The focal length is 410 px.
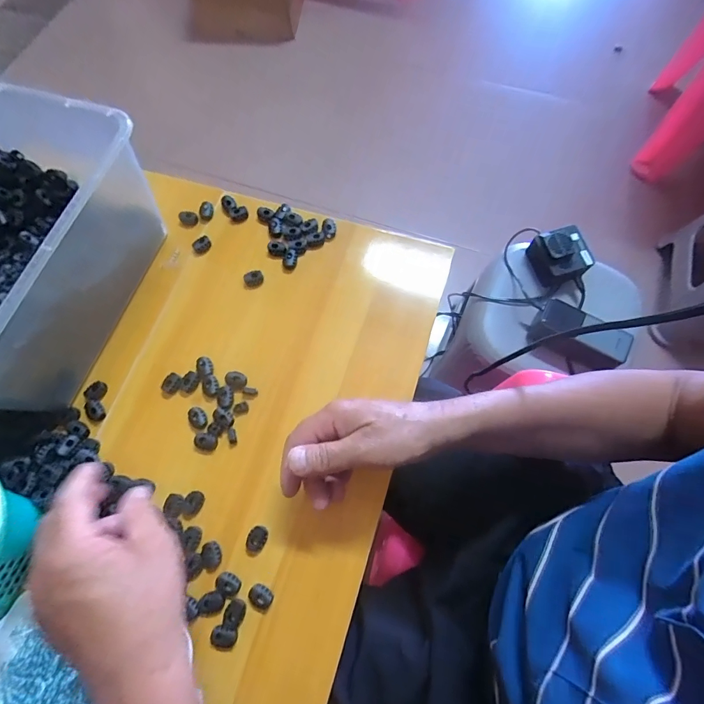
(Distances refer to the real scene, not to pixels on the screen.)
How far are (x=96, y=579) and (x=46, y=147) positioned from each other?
0.46m

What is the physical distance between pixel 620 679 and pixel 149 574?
29.0 centimetres

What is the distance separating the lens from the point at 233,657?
347 mm

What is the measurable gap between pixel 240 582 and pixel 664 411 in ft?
1.29

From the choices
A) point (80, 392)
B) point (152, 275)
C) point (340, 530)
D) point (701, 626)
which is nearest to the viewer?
point (701, 626)

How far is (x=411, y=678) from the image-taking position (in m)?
0.39

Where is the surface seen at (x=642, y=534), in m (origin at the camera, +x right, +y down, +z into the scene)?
(0.210, 0.132, 0.292)

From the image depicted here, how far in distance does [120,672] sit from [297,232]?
1.363 feet

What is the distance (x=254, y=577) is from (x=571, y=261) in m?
0.61

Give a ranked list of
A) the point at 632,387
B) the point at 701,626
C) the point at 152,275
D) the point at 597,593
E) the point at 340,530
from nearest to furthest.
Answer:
the point at 701,626
the point at 597,593
the point at 632,387
the point at 340,530
the point at 152,275

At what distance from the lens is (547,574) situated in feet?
1.15

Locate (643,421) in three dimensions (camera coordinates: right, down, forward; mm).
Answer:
(243, 58, 338)

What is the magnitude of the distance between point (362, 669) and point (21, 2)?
204.8 centimetres

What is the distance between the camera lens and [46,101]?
1.274 ft

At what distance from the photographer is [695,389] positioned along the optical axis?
12.71 inches

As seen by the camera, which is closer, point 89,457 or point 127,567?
point 127,567

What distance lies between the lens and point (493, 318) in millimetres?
671

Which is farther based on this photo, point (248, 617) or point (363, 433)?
point (248, 617)

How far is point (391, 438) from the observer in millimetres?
303

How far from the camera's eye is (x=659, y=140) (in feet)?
3.54

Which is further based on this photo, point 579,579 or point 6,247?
point 6,247

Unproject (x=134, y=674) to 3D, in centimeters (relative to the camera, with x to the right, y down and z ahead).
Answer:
(-11.9, 17.7, 22.3)

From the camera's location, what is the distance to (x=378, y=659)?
40.7cm
